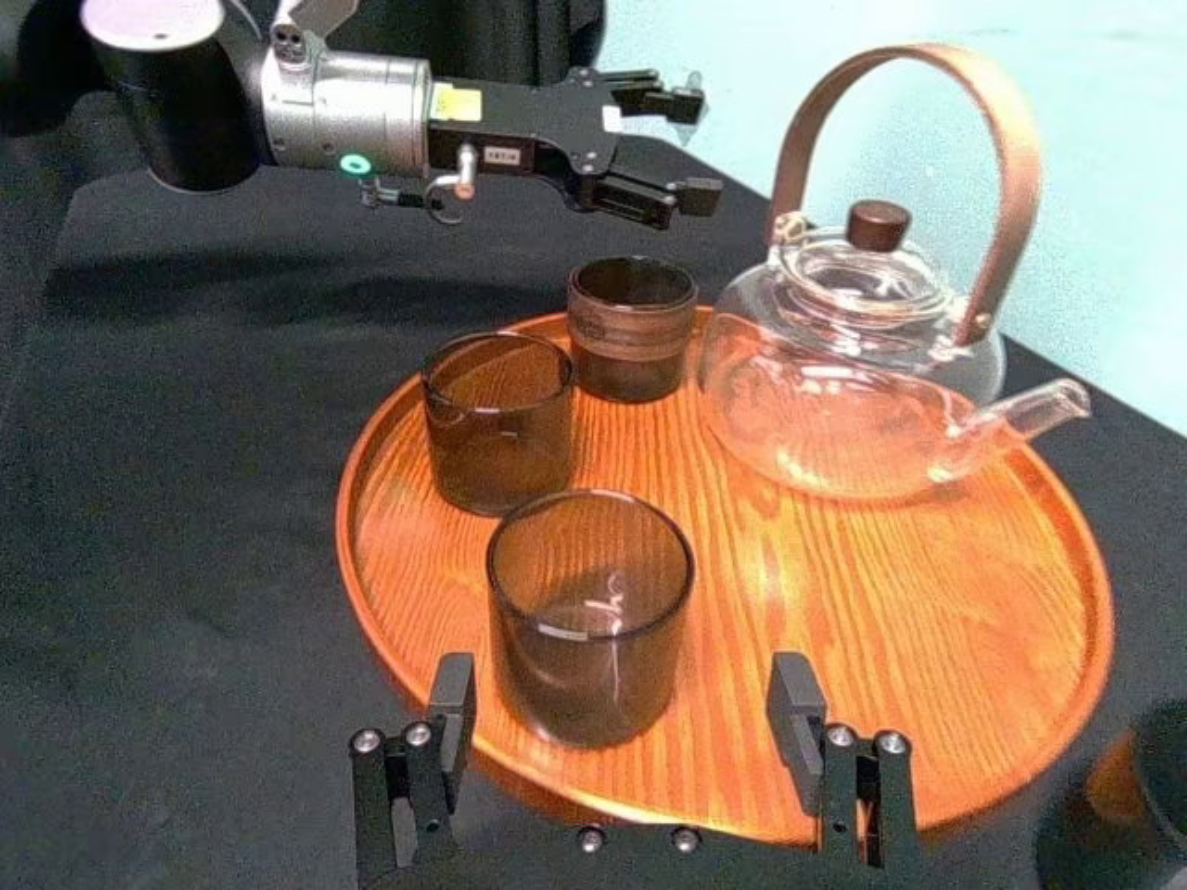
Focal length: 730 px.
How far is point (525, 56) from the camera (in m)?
0.965
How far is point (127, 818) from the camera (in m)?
0.221
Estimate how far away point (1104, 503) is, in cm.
35.7
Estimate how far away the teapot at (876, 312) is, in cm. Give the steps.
Actual size ≈ 19.0 cm
Opposite edges: (829, 74), (912, 494)
Size in pixels = √((912 - 829)² + (494 - 74)²) = 428 px
Distance from the camera = focal length × actual size / size in pixels = 730 × 19.0 / 428 = 32.4 cm
